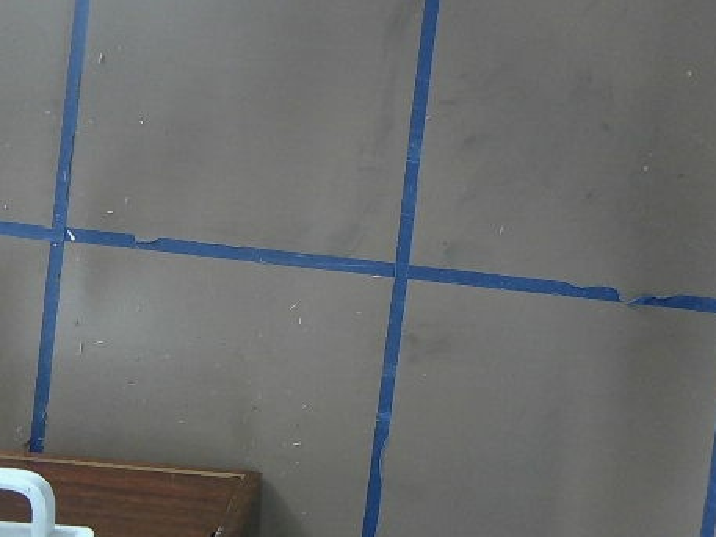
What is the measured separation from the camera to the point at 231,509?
1.426ft

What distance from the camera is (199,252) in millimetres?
511

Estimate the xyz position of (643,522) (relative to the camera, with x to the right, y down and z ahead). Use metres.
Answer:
(0.203, 0.181, 0.518)

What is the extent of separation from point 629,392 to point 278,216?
10.87 inches

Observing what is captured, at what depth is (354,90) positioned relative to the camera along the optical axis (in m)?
0.51

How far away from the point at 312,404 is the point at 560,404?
17.5 centimetres

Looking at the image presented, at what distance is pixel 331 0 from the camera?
511 mm

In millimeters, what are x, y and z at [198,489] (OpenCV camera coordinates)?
(-105, 145, 467)

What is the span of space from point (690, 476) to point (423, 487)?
18.8 cm

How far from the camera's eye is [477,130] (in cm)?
51.4

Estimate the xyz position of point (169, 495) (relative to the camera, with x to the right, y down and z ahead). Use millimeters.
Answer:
(-119, 144, 452)

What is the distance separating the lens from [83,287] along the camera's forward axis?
50.9cm

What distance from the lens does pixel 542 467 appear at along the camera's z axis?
516mm

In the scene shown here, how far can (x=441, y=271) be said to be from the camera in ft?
1.69

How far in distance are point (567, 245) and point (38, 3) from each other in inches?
16.00

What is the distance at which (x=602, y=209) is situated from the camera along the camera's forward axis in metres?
0.52

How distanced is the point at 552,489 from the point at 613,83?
287 mm

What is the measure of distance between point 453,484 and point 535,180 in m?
0.22
